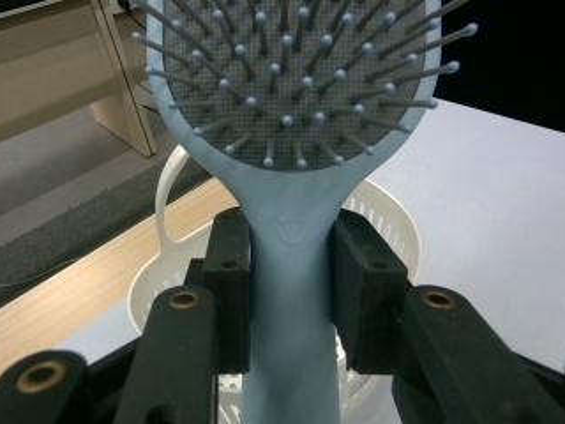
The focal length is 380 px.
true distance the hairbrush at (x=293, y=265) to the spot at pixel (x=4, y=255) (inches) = 61.7
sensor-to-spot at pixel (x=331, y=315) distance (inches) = 3.8
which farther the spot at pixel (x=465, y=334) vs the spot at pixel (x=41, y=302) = spot at pixel (x=41, y=302)
